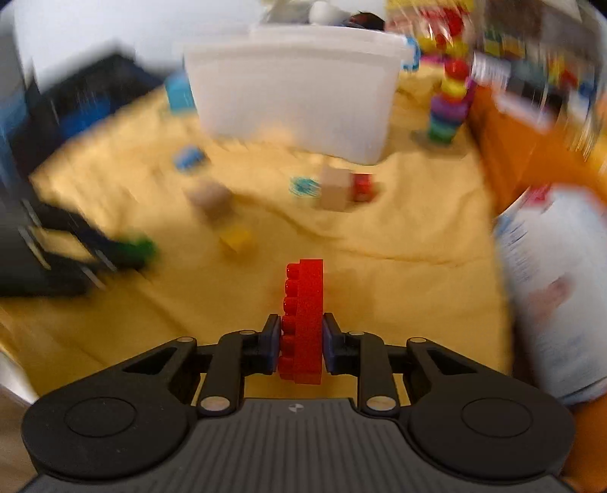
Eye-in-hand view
| farthest of the spot at pixel (530, 352) and the red brick at (304, 322) | the spot at pixel (530, 352) |
| farthest of the spot at pixel (120, 264) and the spot at pixel (252, 344) | the spot at pixel (120, 264) |
| farther one between the spot at pixel (484, 157) and the spot at pixel (175, 304) | the spot at pixel (484, 157) |
| depth of the spot at pixel (183, 383) | 7.1 cm |
| the spot at pixel (175, 304) / the red brick at (304, 322) distance | 11.7 cm |
| Distance (the spot at pixel (484, 157), the spot at pixel (455, 266)) | 21.4 cm |
| sensor-to-spot at pixel (455, 266) distance | 20.8 cm |
| the spot at pixel (120, 264)–the spot at pixel (183, 383) distance | 17.0 cm |
